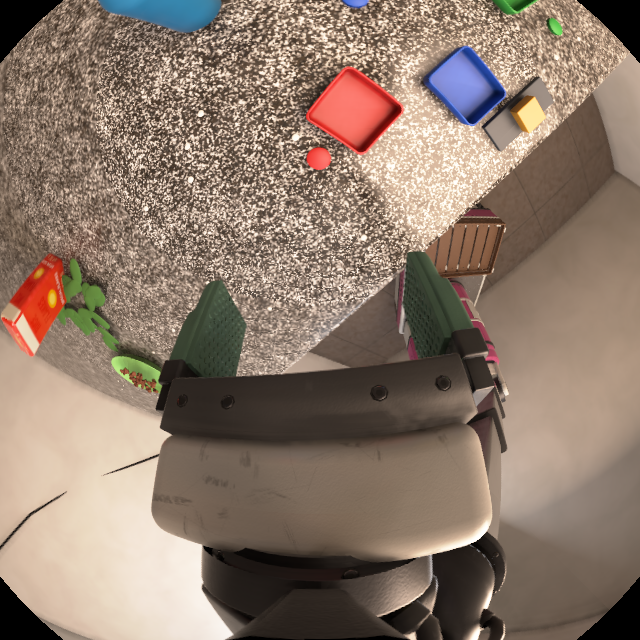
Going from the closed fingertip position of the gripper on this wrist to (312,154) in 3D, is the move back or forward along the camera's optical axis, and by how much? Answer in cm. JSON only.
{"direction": "forward", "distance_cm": 14.3}

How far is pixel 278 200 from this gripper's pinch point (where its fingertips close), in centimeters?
26.6

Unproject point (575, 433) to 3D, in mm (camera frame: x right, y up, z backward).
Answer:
(1411, -627, -726)

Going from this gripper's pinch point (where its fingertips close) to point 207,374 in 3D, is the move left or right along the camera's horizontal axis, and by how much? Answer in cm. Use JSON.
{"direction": "left", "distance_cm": 4.7}

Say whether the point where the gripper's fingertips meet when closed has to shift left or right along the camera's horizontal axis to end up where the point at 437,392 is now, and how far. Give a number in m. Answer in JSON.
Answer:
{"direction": "right", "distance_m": 0.033}

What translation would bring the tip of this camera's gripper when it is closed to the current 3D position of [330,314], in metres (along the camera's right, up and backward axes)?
(0.024, -0.003, -0.391)

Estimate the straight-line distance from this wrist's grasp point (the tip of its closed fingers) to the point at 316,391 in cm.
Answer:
7.4

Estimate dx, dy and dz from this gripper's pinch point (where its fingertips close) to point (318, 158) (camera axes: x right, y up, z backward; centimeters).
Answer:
(0.0, 19.7, -14.7)

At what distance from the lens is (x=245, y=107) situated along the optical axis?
0.22 meters

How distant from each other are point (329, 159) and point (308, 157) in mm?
28

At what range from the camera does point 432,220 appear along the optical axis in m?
0.35

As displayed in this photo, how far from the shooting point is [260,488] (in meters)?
0.05

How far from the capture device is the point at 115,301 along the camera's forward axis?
476mm

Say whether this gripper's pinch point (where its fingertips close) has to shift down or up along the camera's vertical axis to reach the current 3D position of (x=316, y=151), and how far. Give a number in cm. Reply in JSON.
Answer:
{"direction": "up", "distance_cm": 20.4}

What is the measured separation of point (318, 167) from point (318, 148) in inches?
1.07

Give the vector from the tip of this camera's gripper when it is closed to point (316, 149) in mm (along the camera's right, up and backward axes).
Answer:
(-3, 207, -138)

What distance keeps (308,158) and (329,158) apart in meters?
0.03

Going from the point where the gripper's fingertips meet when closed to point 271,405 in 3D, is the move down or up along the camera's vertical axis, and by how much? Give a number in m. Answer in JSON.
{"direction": "down", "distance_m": 0.038}

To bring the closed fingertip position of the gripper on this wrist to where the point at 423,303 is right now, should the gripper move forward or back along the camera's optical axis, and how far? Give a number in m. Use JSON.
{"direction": "back", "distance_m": 0.034}

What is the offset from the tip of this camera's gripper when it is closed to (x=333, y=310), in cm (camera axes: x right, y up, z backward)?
(3.0, 0.5, -38.1)
